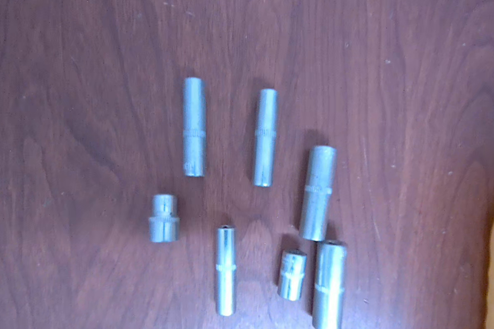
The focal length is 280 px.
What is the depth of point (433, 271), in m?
0.177
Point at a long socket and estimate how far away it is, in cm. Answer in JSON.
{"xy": [226, 249], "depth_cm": 15.3}
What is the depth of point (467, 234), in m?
0.177
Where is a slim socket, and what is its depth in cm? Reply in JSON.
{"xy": [267, 100], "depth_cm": 14.7}
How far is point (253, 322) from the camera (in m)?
0.169
